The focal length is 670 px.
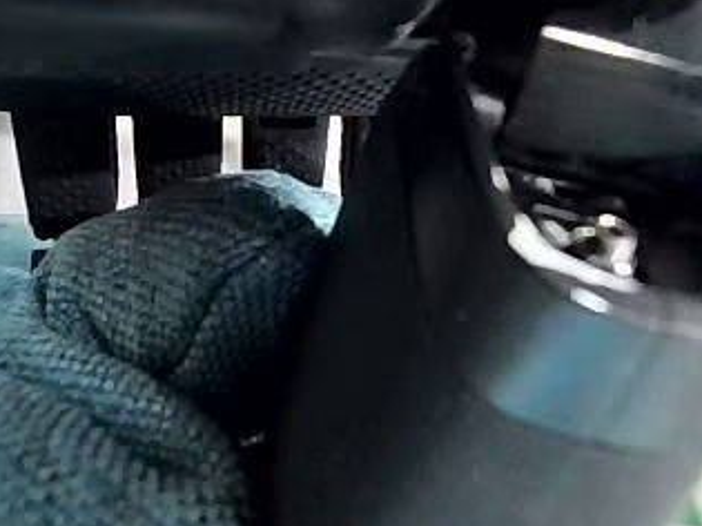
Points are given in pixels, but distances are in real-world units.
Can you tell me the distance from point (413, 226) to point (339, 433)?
0.081 feet

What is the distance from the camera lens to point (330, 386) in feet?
0.255

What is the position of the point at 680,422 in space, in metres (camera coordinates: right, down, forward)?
(0.029, 0.014, 0.067)

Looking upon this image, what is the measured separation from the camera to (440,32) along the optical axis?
0.073 metres

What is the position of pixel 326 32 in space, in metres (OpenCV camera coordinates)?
(-0.002, -0.024, 0.067)

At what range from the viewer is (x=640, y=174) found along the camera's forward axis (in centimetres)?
7.1

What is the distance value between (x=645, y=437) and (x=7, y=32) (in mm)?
73

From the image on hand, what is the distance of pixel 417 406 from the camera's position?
68 millimetres

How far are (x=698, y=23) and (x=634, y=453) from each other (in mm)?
41

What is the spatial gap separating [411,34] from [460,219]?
0.021m

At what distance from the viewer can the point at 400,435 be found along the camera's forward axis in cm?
7.0

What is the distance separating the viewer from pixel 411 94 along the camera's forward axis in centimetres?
7.3

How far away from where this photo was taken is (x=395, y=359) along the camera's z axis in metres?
0.070

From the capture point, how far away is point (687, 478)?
0.073 m

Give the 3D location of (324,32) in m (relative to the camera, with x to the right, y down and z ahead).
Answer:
(-0.003, -0.024, 0.067)

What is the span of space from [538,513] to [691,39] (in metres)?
0.048

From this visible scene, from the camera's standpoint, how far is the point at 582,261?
2.54 inches
